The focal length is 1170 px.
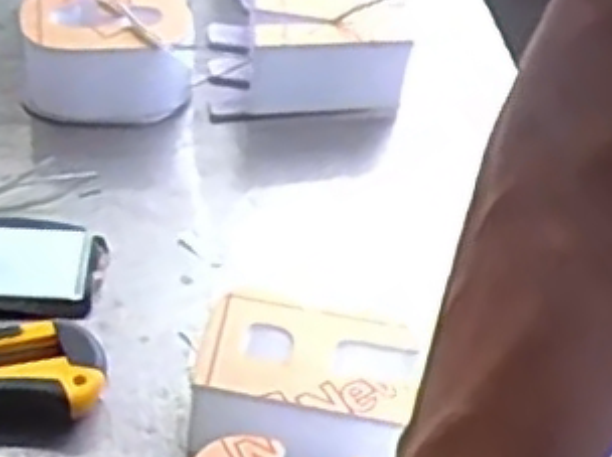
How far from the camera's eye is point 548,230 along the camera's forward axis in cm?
28.1

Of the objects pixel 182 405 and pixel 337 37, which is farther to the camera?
pixel 337 37

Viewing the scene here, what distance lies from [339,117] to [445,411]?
0.371 metres

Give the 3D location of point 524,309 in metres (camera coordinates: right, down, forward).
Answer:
(0.051, 0.019, 0.274)

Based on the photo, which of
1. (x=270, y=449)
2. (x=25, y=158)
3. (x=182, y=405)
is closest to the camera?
(x=270, y=449)

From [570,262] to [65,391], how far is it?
0.769 ft

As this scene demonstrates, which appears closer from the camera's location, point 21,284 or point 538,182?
point 538,182

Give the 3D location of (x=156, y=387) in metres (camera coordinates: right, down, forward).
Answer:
(-0.062, 0.065, 0.476)

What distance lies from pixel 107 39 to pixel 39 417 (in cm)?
21.0

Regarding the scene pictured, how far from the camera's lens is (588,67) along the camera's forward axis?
11.69 inches

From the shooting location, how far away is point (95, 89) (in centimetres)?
58.7

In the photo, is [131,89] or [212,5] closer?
[131,89]

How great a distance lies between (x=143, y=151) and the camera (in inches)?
23.44

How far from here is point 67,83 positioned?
1.905ft

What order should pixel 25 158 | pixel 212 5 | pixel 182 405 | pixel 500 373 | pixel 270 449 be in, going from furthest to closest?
pixel 212 5 → pixel 25 158 → pixel 182 405 → pixel 270 449 → pixel 500 373

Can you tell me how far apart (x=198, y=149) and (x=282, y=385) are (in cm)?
19.6

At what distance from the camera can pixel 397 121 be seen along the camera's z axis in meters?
0.637

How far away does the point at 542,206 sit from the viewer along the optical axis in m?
0.285

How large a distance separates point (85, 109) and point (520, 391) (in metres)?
0.374

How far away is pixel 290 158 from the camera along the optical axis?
2.038ft

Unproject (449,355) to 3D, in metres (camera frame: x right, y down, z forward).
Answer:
(0.034, 0.030, 0.279)

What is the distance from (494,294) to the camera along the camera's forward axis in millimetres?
278
